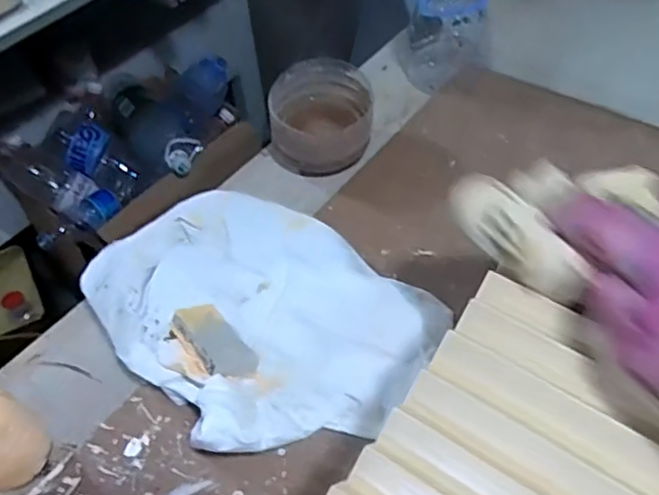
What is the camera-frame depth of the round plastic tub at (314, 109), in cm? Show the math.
Edge pixels: (320, 57), (320, 176)
Real size across the view ≈ 11.7 cm
Apparent size = 176 − 57 = 119 px
Focal length ≈ 630 px
Distance = focal length × real size / apparent size = 630 × 11.7 / 119 = 61.9 cm
